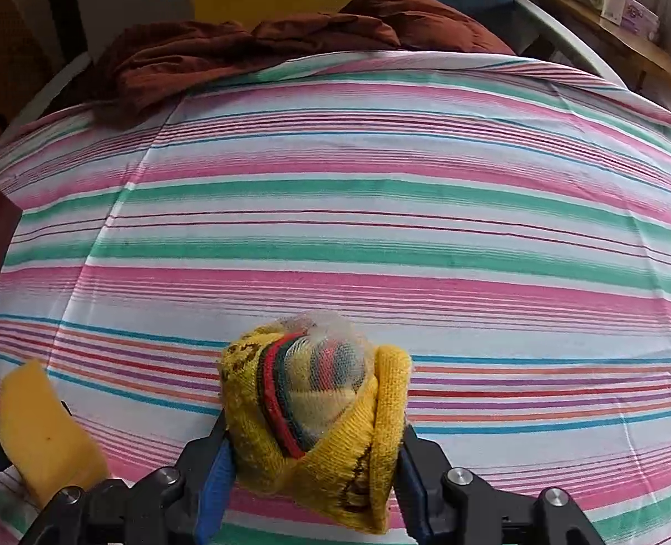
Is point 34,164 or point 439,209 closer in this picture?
point 439,209

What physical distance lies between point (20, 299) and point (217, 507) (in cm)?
23.1

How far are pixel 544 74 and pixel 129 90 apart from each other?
1.196 ft

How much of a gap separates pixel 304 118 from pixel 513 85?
7.36 inches

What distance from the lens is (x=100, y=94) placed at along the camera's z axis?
0.948ft

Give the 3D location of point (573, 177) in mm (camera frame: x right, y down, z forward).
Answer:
(165, -72, 194)

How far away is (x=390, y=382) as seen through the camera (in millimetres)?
97

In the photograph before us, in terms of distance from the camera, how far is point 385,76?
0.25m

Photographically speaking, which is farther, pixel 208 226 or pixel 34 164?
pixel 34 164

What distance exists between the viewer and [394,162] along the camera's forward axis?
20.4 cm

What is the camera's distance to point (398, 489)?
0.280 feet

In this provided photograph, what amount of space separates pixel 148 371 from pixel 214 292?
0.171ft

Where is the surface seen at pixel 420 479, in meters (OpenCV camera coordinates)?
(0.022, 0.051, 0.074)

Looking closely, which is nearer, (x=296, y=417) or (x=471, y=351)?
(x=296, y=417)

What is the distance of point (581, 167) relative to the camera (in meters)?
0.20

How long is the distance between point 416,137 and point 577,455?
20.6 centimetres

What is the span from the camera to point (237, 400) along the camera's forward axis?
0.301ft

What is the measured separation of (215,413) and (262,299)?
5.8 centimetres

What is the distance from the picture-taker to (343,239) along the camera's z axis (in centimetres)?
17.7

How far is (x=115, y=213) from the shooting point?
20.5 cm

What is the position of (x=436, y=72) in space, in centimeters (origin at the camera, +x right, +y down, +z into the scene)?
(8.8, -17.4, 25.4)

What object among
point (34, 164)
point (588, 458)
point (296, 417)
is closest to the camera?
point (296, 417)

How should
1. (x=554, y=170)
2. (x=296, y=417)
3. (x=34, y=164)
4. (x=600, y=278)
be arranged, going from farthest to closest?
(x=34, y=164), (x=554, y=170), (x=600, y=278), (x=296, y=417)
